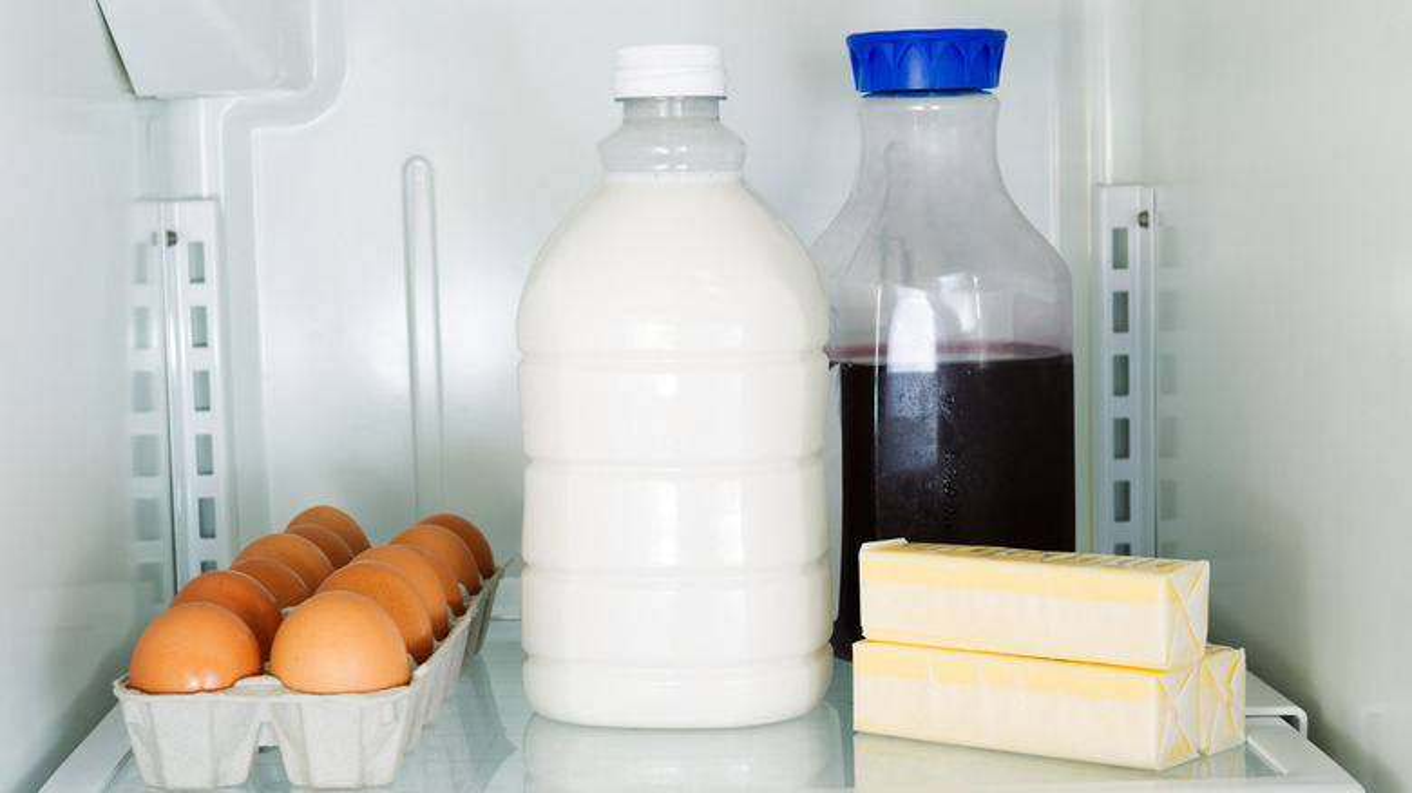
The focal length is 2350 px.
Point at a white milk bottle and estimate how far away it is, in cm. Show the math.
Location: (676, 431)
Opposite edges: (676, 46), (676, 725)
Span in the image = 725 − 46 = 679 px
Real span ≈ 24.5 cm
Depth = focal length × real span ÷ span in the image = 2350 × 24.5 ÷ 679 = 84.8 cm
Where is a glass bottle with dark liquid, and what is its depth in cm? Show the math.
Location: (942, 319)
Opposite edges: (925, 31), (958, 542)
Span in the image = √((958 − 925)² + (542 − 31)²) = 512 px
Real span ≈ 20.1 cm
Depth = focal length × real span ÷ span in the image = 2350 × 20.1 ÷ 512 = 92.3 cm
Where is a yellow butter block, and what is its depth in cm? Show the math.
Location: (1034, 601)
Opposite edges: (860, 587), (1204, 616)
Span in the image = √((1204 − 860)² + (616 − 587)²) = 345 px
Real span ≈ 11.8 cm
Depth = focal length × real span ÷ span in the image = 2350 × 11.8 ÷ 345 = 80.4 cm
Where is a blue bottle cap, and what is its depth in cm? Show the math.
Location: (925, 60)
Opposite edges: (853, 62), (1003, 53)
Span in the image = √((1003 − 853)² + (62 − 53)²) = 150 px
Real span ≈ 5.8 cm
Depth = focal length × real span ÷ span in the image = 2350 × 5.8 ÷ 150 = 90.9 cm
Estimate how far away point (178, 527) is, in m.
1.031
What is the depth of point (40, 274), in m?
0.864
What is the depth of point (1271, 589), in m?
0.898
